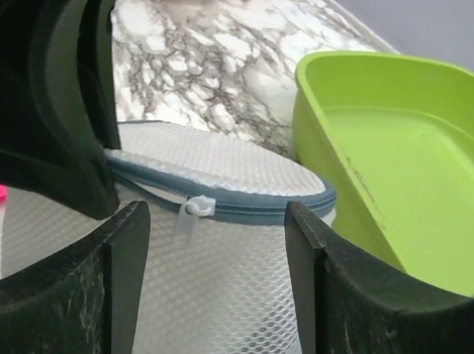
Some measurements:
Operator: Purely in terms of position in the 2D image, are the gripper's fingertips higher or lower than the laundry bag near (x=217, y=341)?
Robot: Higher
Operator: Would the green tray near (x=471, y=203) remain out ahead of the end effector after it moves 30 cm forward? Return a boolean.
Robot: False
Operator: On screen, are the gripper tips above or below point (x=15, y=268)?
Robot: Above
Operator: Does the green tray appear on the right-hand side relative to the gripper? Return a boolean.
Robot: True
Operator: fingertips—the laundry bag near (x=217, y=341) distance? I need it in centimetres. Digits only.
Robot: 6.4
